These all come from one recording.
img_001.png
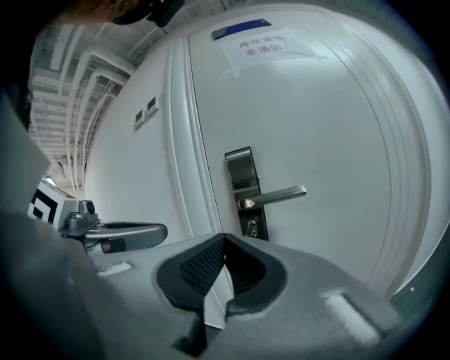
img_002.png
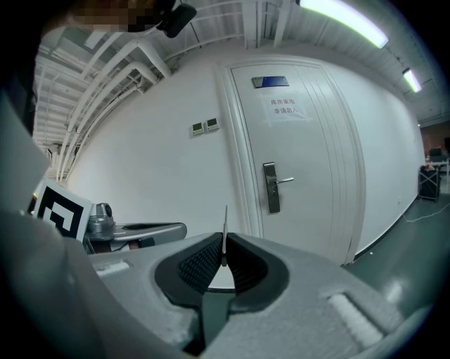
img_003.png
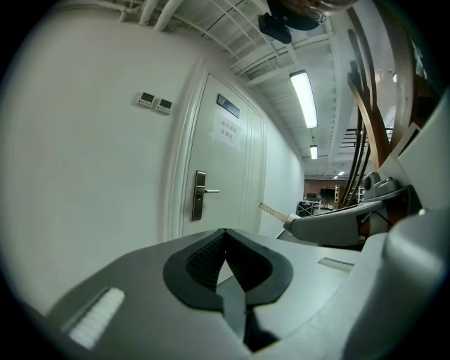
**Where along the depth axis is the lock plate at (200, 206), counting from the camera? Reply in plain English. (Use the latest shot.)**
The picture puts the lock plate at (200, 206) at a depth of 26.6 in.

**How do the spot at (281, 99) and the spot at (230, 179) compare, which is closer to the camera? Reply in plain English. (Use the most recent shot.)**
Of the spot at (281, 99) and the spot at (230, 179), the camera is closer to the spot at (230, 179).

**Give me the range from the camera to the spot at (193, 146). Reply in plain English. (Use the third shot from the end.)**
The distance between the camera and the spot at (193, 146) comes out to 11.7 in.

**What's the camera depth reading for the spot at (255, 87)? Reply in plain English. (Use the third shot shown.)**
The distance from the camera to the spot at (255, 87) is 46.3 in.

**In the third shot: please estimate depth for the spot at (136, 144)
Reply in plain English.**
In camera coordinates, the spot at (136, 144) has a depth of 16.1 in.

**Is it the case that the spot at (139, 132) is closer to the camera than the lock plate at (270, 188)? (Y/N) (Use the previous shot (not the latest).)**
N

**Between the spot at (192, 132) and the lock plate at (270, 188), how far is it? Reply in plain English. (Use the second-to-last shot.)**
The spot at (192, 132) lies at a distance from the lock plate at (270, 188) of about 25.6 in.

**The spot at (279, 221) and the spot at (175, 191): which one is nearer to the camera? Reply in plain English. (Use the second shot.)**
Between the spot at (175, 191) and the spot at (279, 221), the nearer to the camera turns out to be the spot at (279, 221).

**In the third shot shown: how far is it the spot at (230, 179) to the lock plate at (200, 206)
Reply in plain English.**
The vector from the spot at (230, 179) to the lock plate at (200, 206) has a length of 13.2 in.

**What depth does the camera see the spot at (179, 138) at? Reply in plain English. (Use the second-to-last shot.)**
The range from the camera to the spot at (179, 138) is 28.1 in.

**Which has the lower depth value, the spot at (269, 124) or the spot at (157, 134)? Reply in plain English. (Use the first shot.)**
Between the spot at (269, 124) and the spot at (157, 134), the lens is nearest to the spot at (269, 124).

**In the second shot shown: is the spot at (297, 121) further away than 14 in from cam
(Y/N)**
Y

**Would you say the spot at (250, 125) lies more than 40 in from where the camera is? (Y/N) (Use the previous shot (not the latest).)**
N

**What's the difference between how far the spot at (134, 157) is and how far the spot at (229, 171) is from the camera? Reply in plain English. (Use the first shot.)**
The front-to-back separation from the spot at (229, 171) back to the spot at (134, 157) is 6.0 in.

